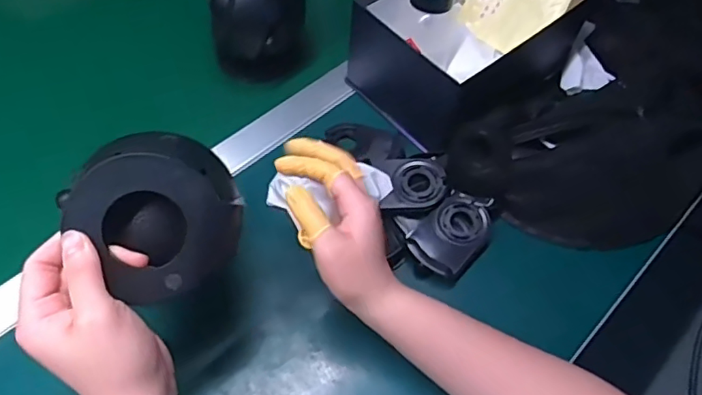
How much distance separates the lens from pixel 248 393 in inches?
17.13

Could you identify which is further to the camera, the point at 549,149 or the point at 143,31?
the point at 143,31

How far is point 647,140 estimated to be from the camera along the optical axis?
508 mm

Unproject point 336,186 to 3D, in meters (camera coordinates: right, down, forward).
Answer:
(-0.011, -0.008, 0.403)

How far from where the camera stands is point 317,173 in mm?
407

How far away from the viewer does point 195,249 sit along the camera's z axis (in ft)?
1.100

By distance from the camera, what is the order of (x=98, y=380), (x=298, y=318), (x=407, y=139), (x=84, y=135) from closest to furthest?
1. (x=98, y=380)
2. (x=298, y=318)
3. (x=407, y=139)
4. (x=84, y=135)

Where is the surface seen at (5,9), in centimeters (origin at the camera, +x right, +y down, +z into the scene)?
(-46.3, -25.2, 72.4)

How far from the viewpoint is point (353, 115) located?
61.1 centimetres

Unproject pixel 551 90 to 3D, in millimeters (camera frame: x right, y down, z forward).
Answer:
(229, -123, 619)

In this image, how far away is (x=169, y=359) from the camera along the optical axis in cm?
33.2

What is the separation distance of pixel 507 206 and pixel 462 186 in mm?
50

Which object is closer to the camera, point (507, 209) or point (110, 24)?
point (507, 209)

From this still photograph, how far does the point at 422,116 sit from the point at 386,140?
0.045 meters

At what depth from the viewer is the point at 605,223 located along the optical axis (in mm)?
517

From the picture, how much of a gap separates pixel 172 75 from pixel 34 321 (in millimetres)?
627

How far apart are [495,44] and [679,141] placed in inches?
8.52

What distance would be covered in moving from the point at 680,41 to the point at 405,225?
0.399 metres

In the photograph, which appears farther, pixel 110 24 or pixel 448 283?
pixel 110 24

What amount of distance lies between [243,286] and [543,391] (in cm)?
26.8

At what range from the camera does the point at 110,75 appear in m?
0.831

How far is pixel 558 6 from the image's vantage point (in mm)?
567

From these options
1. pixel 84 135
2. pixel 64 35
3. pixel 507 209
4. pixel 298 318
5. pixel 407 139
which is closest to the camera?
pixel 298 318
